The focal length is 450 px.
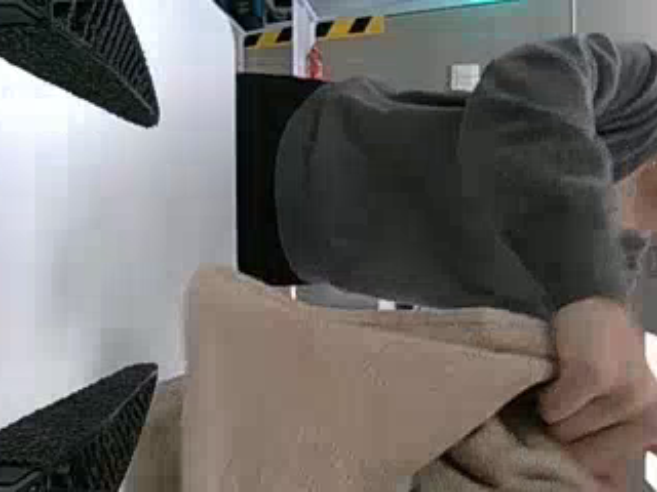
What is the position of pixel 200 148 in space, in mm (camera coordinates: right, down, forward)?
(-156, -119, 545)

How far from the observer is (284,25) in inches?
87.35

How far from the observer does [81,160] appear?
37.9 centimetres

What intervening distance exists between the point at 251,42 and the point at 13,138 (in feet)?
7.163

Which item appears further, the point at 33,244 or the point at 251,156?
the point at 251,156

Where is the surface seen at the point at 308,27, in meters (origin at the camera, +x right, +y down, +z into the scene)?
(-0.089, -1.004, 2.031)

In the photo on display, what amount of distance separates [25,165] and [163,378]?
256 mm

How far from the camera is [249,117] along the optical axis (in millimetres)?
768

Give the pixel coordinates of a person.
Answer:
(397, 193)

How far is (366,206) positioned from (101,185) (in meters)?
0.397

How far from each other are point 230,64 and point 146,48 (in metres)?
0.167

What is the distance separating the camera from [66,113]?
1.196ft

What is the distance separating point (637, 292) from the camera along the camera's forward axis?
384.3 centimetres

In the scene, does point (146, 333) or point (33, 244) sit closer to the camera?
point (33, 244)

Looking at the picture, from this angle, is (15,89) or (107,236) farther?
(107,236)

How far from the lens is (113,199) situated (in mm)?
413

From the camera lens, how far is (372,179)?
2.254 ft

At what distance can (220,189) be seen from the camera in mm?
588
